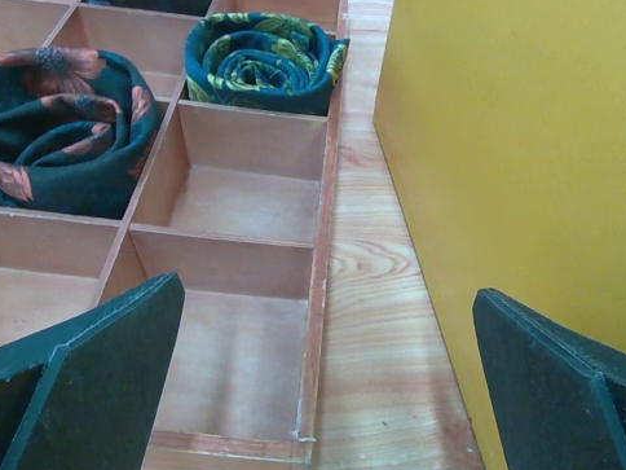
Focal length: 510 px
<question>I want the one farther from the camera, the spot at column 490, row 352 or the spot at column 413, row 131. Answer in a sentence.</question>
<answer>Between the spot at column 413, row 131 and the spot at column 490, row 352, the one that lies farther from the camera is the spot at column 413, row 131.</answer>
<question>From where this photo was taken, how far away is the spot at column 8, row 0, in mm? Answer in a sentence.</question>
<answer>The distance from the camera to the spot at column 8, row 0 comes out to 322 mm.</answer>
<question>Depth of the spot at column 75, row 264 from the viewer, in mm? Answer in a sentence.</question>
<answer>Relative to the camera, the spot at column 75, row 264 sits at a depth of 246 mm.</answer>
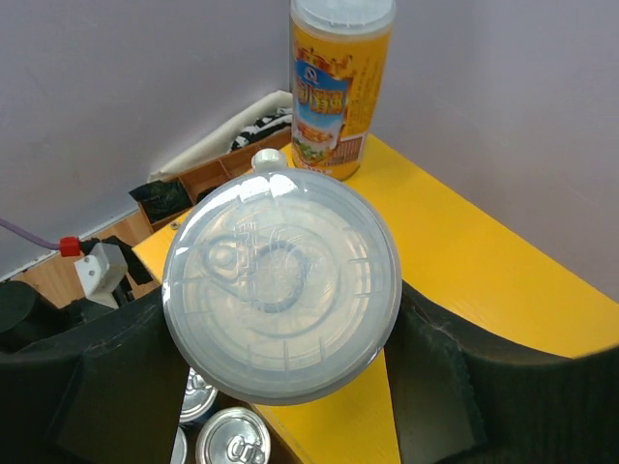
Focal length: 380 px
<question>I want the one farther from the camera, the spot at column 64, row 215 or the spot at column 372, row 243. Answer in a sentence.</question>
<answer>Between the spot at column 372, row 243 and the spot at column 64, row 215, the one that lies farther from the camera is the spot at column 64, row 215.</answer>
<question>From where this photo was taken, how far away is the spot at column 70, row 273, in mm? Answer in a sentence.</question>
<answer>The distance from the camera to the spot at column 70, row 273 comes out to 659 mm.</answer>
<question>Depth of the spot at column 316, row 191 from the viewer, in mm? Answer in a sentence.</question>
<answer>Relative to the camera, the spot at column 316, row 191 sits at a depth of 112 mm.</answer>
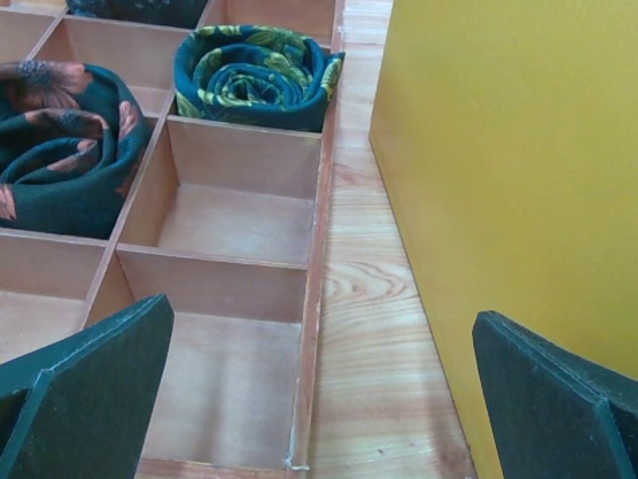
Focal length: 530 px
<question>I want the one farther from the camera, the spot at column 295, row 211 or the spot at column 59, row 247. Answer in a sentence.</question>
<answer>Between the spot at column 59, row 247 and the spot at column 295, row 211, the one that lies farther from the camera is the spot at column 295, row 211.</answer>
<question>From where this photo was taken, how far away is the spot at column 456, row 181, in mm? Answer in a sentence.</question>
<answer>The distance from the camera to the spot at column 456, row 181 comes out to 216 mm.</answer>
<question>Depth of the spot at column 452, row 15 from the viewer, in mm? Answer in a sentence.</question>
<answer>Relative to the camera, the spot at column 452, row 15 sits at a depth of 210 mm.</answer>
